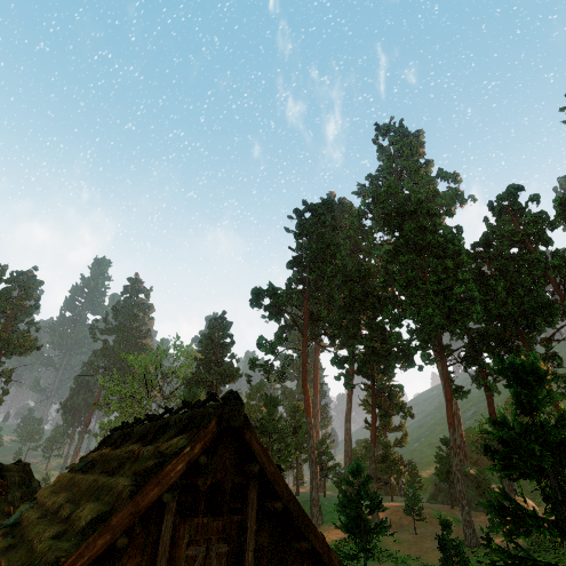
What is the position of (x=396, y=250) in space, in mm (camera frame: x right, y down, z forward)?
(11125, -3200, 35156)

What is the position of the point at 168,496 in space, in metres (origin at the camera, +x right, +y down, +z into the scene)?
(-2.36, 4.44, 8.05)

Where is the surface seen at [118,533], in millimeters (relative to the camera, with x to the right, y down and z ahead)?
(-3105, 4729, 7407)

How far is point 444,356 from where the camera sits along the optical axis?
32.8 meters

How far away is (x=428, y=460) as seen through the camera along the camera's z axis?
6314cm

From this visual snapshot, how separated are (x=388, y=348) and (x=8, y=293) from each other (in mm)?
67755

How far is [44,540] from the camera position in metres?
8.62

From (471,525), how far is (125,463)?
27.6m

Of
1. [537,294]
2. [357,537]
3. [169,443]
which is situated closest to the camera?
[169,443]

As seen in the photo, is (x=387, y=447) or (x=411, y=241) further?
(x=387, y=447)

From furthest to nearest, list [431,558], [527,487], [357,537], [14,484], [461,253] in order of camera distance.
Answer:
[527,487], [461,253], [431,558], [357,537], [14,484]

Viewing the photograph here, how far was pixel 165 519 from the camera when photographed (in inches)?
326

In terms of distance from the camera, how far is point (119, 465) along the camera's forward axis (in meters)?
11.4

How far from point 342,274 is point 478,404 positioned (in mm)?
50834

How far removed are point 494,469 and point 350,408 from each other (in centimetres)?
4651

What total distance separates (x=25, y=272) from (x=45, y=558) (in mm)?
75829

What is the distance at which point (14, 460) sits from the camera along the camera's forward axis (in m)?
78.3

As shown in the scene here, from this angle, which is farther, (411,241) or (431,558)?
(411,241)

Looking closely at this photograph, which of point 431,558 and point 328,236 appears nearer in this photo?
point 431,558

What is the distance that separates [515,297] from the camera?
30.7 meters

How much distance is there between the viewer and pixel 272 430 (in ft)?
141

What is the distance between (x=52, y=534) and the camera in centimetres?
867

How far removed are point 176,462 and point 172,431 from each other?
2.62m
